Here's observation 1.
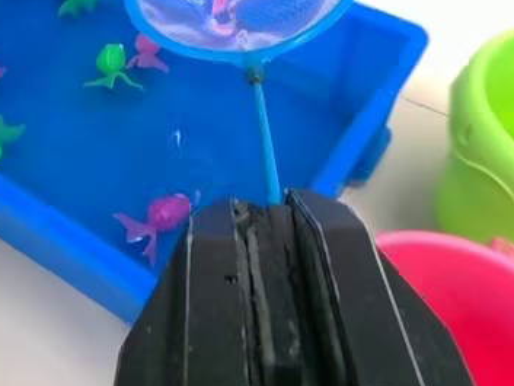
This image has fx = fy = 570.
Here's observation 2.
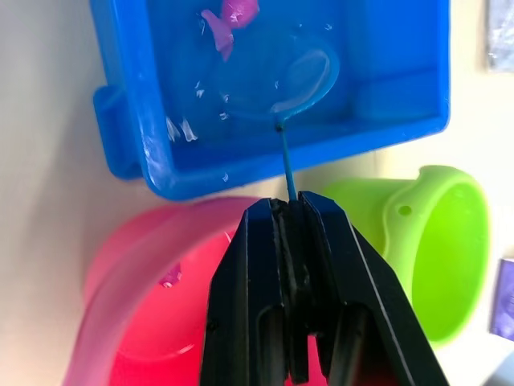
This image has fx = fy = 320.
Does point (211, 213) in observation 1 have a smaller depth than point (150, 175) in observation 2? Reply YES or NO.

YES

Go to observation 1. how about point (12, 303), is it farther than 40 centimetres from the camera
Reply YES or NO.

NO

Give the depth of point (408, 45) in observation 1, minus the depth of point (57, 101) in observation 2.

13.7 centimetres

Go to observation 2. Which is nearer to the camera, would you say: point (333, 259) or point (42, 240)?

point (333, 259)

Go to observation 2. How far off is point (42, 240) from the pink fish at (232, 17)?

14.8 centimetres

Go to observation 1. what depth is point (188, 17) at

18.5 centimetres

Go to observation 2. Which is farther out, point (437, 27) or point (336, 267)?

point (437, 27)

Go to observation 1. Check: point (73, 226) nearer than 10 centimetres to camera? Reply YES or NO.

NO

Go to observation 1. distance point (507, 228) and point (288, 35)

12.6 centimetres

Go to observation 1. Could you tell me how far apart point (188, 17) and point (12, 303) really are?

16.6 centimetres

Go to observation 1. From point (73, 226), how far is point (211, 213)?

16.1 centimetres

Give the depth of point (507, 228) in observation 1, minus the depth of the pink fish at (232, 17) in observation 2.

7.0 centimetres

